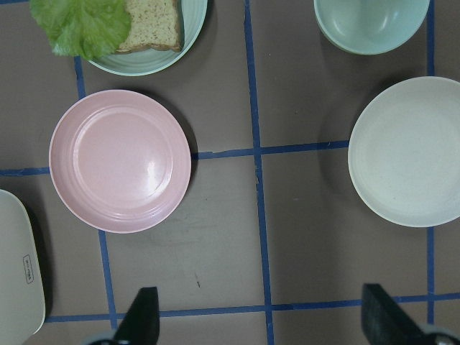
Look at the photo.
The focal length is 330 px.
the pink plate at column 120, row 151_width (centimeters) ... 19.8
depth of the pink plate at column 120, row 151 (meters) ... 0.482
